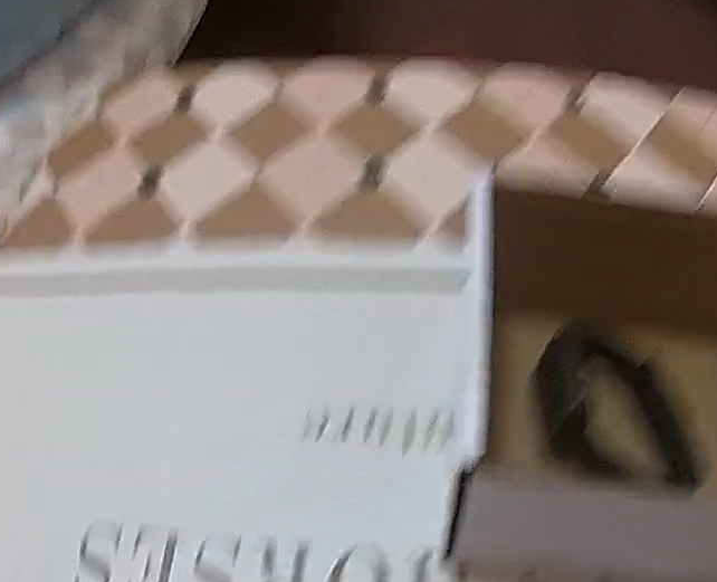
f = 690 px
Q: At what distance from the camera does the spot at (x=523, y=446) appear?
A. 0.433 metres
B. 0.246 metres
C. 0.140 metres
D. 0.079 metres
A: B
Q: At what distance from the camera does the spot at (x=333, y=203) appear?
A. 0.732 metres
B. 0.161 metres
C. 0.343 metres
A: C
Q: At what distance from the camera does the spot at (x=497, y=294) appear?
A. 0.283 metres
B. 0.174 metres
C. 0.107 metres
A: A
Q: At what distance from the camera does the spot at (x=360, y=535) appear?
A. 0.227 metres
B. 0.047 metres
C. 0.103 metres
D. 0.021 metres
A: A
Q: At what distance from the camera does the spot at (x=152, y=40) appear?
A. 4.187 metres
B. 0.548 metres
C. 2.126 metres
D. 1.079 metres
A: B
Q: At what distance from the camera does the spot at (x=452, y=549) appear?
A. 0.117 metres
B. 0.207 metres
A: B
